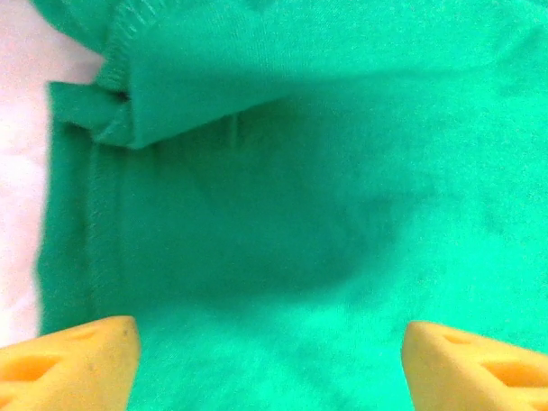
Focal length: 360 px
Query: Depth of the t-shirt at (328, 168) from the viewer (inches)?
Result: 4.8
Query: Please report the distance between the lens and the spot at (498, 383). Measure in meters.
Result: 0.062
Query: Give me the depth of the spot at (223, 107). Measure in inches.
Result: 4.2
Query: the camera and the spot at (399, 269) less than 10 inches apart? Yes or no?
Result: yes
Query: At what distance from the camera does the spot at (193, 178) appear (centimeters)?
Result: 11.0
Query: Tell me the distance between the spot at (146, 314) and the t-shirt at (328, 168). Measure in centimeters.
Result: 7.5
